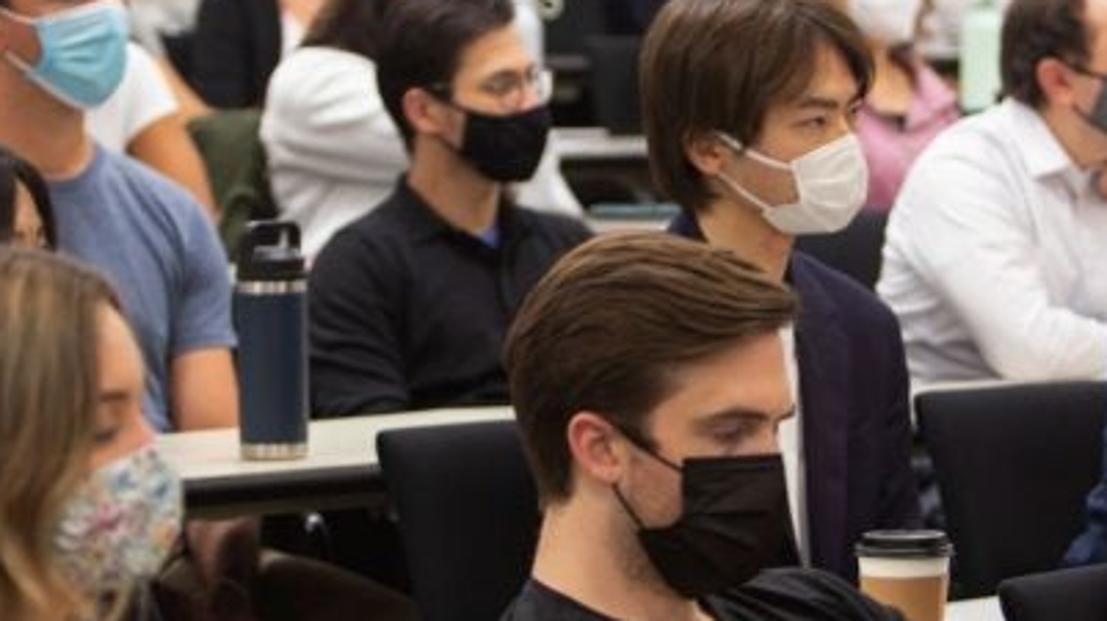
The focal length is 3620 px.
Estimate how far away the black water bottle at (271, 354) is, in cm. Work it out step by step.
Endpoints: (269, 220), (272, 460)
Actual span ≈ 29.6 cm
Apparent span = √((272 - 269)² + (460 - 220)²) = 240 px
Distance = focal length · actual span / apparent span = 3620 · 29.6 / 240 = 446.5 cm
